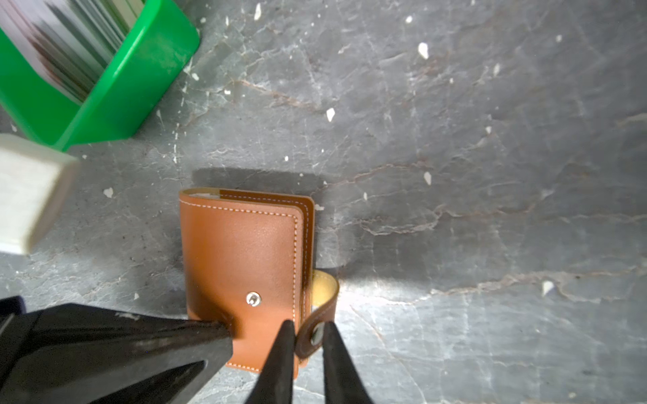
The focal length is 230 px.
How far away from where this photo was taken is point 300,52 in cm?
11.7

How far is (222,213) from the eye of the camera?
11.7cm

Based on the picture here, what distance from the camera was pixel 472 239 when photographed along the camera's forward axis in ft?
0.385

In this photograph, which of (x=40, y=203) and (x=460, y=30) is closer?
(x=40, y=203)

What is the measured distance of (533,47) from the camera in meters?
0.099

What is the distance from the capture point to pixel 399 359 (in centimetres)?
13.6

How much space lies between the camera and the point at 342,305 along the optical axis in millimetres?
137

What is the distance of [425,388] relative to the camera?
13.6 centimetres

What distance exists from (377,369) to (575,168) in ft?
0.466

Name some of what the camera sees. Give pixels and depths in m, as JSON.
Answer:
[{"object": "green tray", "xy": [140, 80], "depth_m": 0.111}, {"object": "credit cards", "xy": [63, 45], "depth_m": 0.092}, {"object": "card holder", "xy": [241, 262], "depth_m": 0.120}]

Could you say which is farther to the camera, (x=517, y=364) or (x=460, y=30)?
(x=517, y=364)

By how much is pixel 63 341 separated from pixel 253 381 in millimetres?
111

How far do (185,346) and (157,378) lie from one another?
27 mm

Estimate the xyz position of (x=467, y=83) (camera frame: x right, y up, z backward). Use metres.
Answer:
(0.074, 0.053, -0.106)

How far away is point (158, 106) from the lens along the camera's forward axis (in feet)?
0.450

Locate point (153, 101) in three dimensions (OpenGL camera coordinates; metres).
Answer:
(-0.090, 0.055, -0.131)

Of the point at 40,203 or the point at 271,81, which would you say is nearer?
the point at 40,203

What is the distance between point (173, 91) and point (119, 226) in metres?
0.096
